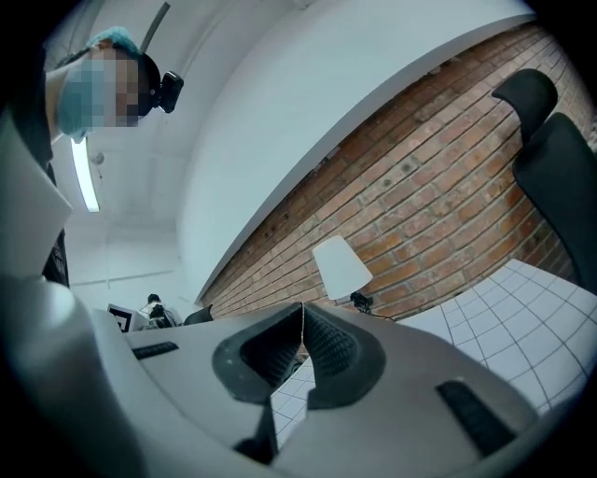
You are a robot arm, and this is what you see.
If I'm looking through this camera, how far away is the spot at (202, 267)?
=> 128.5 centimetres
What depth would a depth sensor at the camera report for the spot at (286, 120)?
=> 50.8 centimetres
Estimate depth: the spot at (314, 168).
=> 60.9 centimetres
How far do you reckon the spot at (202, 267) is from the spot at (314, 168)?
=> 143.8 centimetres
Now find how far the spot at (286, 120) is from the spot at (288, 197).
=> 36.0 centimetres
